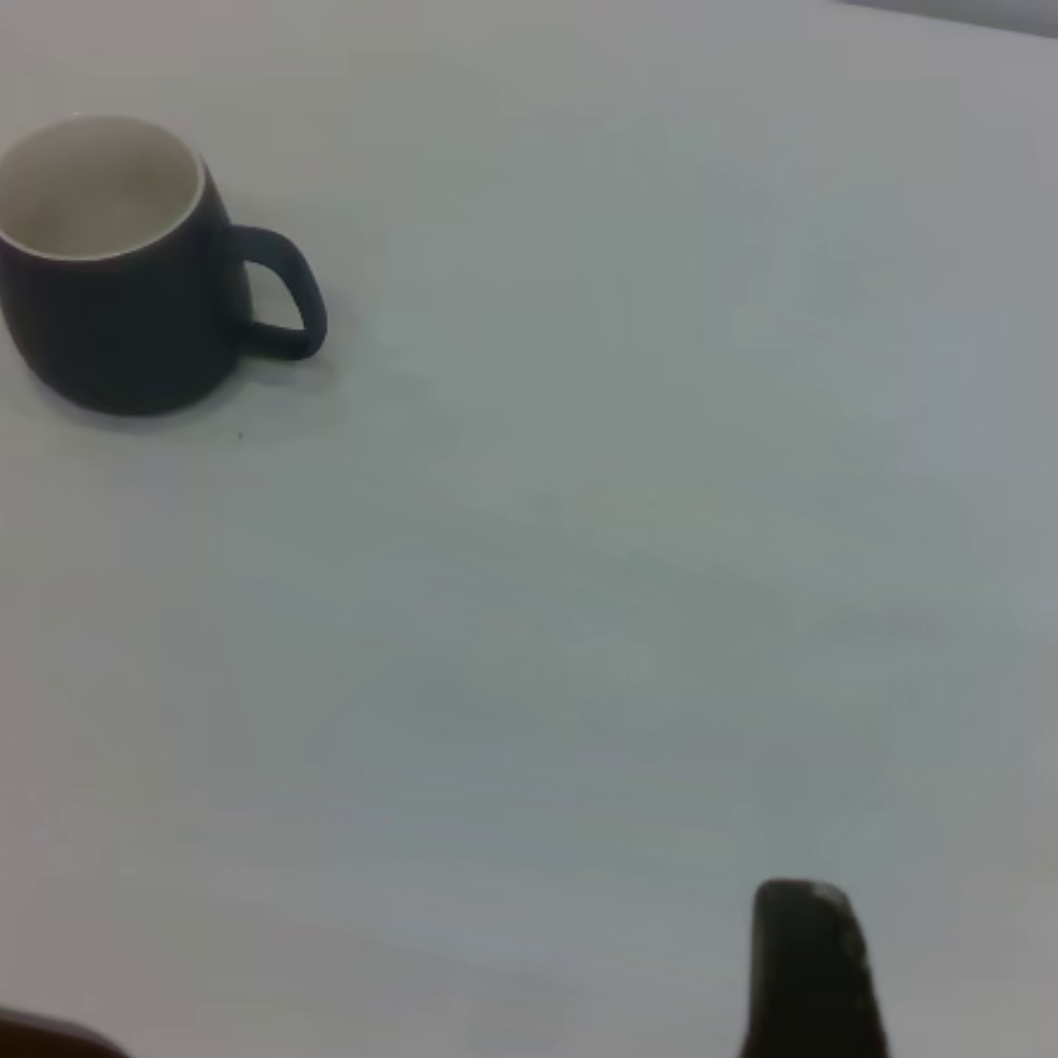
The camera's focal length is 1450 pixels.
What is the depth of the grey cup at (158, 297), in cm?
54.7
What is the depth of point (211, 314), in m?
0.56
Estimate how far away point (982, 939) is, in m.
0.48
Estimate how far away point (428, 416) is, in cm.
59.4
